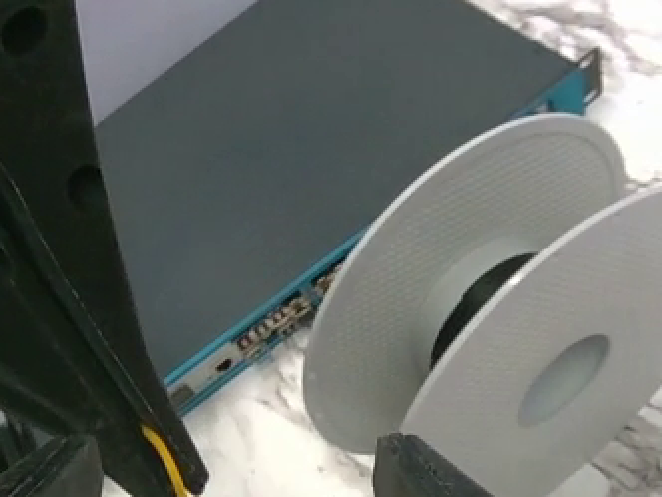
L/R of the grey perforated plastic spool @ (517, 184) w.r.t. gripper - Right
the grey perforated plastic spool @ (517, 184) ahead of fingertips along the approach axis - 19.7cm
